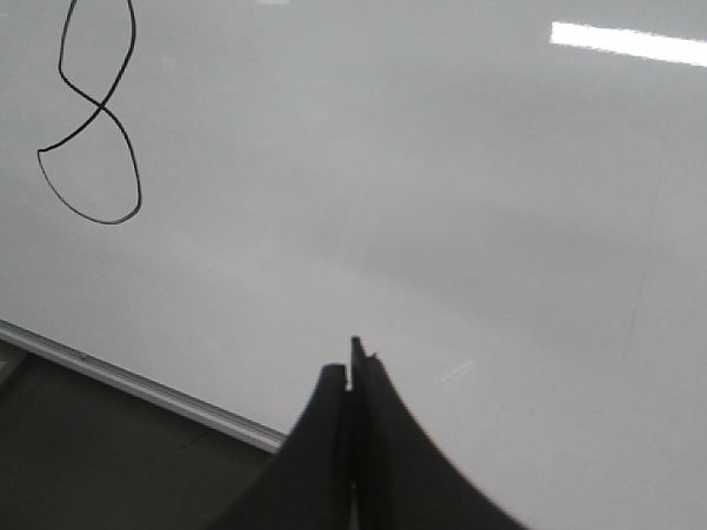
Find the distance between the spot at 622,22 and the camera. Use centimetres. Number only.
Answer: 26.1
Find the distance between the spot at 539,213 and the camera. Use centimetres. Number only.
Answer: 30.0
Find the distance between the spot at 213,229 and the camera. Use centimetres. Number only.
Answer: 38.5
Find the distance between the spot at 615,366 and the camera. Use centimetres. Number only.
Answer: 31.1
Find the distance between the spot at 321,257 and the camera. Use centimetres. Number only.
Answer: 35.9
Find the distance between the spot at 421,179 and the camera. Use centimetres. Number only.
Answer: 31.8
